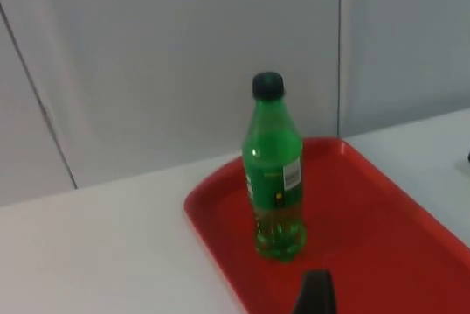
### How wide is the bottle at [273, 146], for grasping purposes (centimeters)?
Roughly 5.7cm.

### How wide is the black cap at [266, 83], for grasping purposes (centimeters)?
Roughly 2.8cm.

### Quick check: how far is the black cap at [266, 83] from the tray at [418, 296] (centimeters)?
approx 28.6cm

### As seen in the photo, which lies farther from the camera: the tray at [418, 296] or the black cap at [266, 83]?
The tray.

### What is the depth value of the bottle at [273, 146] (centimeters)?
I'd say 51.2cm.

